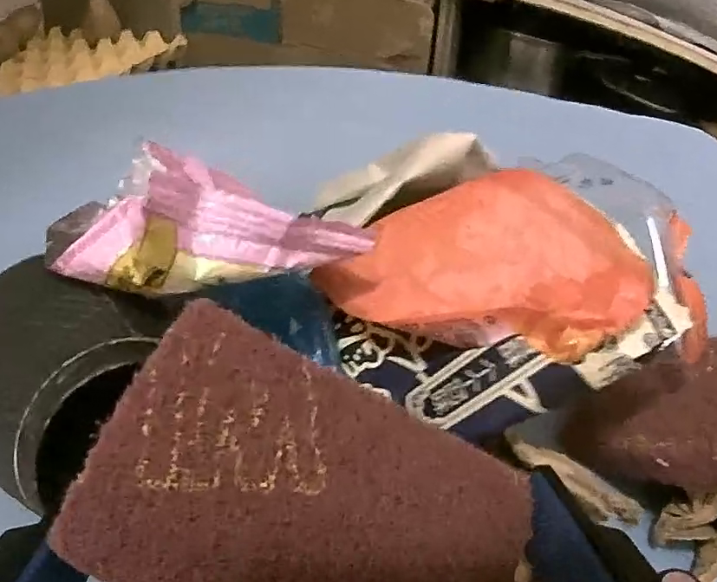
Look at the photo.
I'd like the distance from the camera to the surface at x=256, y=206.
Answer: 4.6in from the camera.
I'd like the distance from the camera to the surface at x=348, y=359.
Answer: 5.5in from the camera.
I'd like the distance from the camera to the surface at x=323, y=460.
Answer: 3.5in from the camera.
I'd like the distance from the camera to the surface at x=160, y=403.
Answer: 3.4in from the camera.
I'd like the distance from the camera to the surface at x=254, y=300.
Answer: 5.6in from the camera.
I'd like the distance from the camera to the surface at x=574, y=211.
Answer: 5.3in from the camera.
